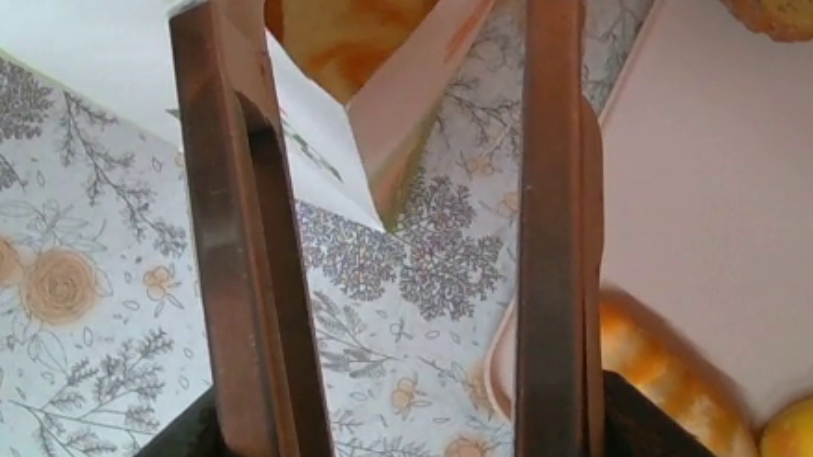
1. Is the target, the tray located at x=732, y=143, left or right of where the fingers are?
To center on the tray located at x=732, y=143, the arm must translate right.
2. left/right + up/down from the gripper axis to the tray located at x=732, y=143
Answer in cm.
The in-plane displacement from the gripper axis to the tray located at x=732, y=143 amounts to 18.3 cm right and 9.8 cm down.
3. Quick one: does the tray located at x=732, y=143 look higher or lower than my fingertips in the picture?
In the picture, the tray located at x=732, y=143 appears higher than the fingertips.
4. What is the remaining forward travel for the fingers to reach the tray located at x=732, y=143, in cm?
In the gripper's forward direction, the gap from the tips to the tray located at x=732, y=143 measures 29.5 cm.
